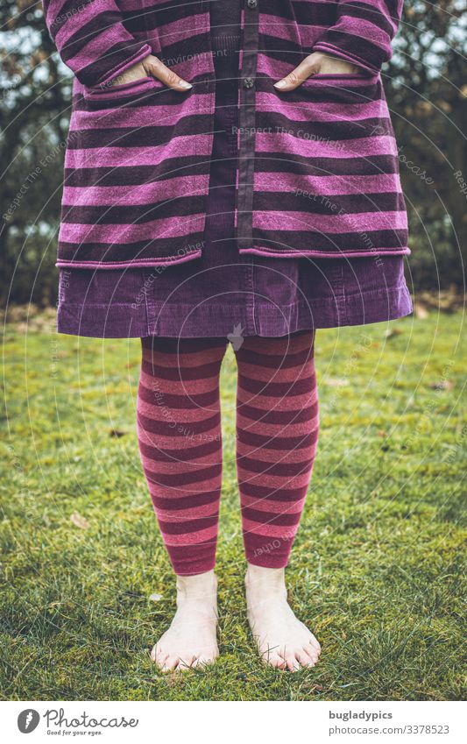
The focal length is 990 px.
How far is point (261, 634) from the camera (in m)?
1.654
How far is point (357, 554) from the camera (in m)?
1.929
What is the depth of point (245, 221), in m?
1.438
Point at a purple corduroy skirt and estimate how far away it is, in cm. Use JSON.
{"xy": [229, 272], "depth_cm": 145.9}
